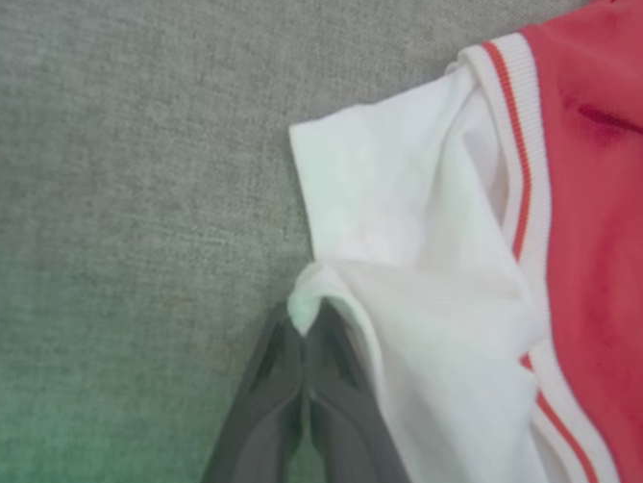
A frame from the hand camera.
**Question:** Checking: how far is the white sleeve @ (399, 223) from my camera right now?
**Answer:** I'd say 4 inches.

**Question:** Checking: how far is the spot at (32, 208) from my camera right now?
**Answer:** I'd say 3 inches.

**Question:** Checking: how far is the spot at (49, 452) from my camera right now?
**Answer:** I'd say 3 inches.

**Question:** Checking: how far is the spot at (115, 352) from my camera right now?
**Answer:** I'd say 3 inches.

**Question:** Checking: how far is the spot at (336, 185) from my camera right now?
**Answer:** I'd say 4 inches.

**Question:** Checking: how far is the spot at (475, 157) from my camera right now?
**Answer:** I'd say 4 inches.

